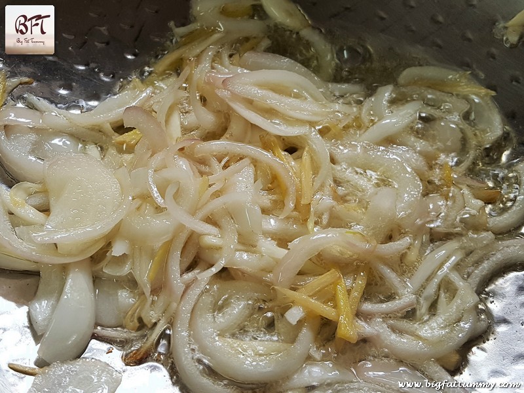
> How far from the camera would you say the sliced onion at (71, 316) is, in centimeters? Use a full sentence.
Relative to the camera, the sliced onion at (71, 316) sits at a depth of 22.1 cm.
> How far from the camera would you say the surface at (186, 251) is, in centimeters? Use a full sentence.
Relative to the camera, the surface at (186, 251) sits at a depth of 22.5 cm.
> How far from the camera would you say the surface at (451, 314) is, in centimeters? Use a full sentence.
Relative to the camera, the surface at (451, 314) sits at a depth of 22.6 cm.
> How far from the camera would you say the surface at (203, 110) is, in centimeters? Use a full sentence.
Relative to the camera, the surface at (203, 110) sits at a depth of 24.1 cm.
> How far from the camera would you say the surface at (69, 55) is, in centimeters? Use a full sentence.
Relative to the camera, the surface at (69, 55) sits at a depth of 27.0 cm.
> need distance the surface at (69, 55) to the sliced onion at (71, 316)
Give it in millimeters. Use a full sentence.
distance from the surface at (69, 55) to the sliced onion at (71, 316) is roughly 104 mm
